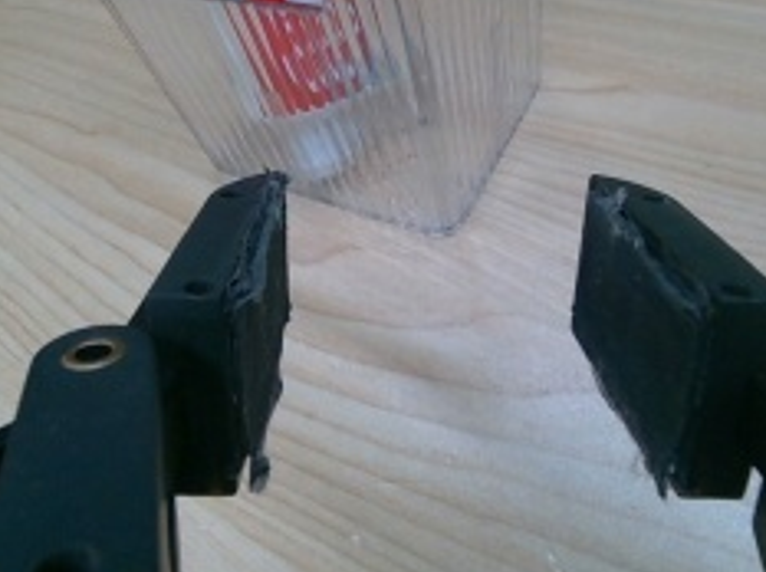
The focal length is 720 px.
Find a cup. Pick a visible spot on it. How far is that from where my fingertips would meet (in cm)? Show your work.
Where the fingertips would meet: pixel (433, 248), depth: about 11.2 cm
Cup: pixel (359, 93), depth: about 17.9 cm
Ahead = object depth - fingertip depth = 17.9 - 11.2 = 6.7 cm
Right of the fingertips: about -1.3 cm
Down from the fingertips: about -3.5 cm
Straight-line distance = sqrt(ahead^2 + right^2 + down^2) = sqrt(6.7^2 + (-1.3)^2 + (-3.5)^2) = 7.7 cm
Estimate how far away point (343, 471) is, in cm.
18.1
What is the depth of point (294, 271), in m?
0.23
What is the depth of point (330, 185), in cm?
22.7
